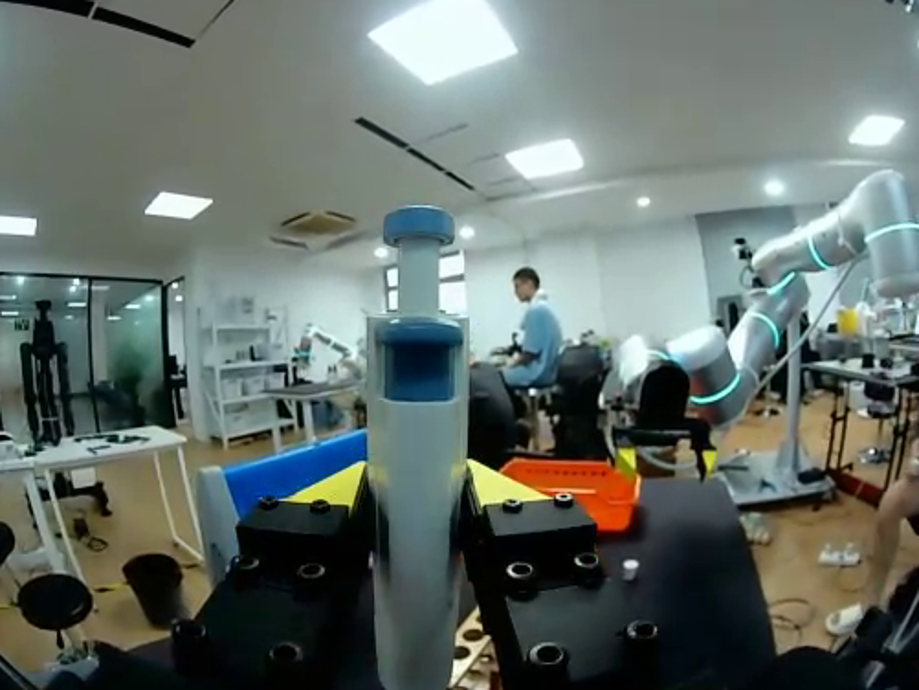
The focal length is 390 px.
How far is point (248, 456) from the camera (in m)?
3.700
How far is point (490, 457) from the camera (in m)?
1.981
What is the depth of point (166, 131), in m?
2.033
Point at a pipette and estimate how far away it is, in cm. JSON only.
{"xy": [417, 413], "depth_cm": 7.7}
